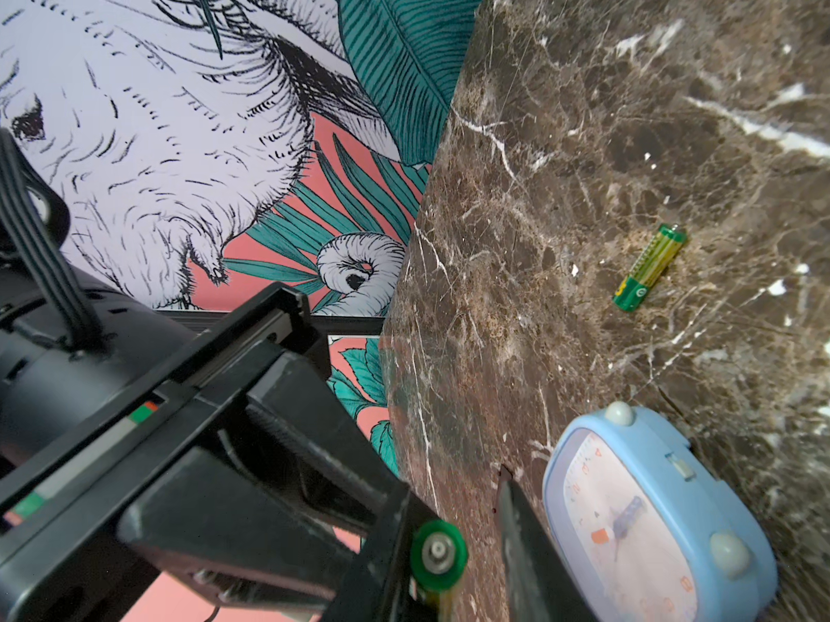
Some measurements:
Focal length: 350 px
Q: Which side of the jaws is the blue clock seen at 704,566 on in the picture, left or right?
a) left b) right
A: b) right
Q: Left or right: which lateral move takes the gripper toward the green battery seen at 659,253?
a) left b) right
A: b) right
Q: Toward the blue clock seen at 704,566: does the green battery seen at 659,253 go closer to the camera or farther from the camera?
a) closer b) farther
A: a) closer
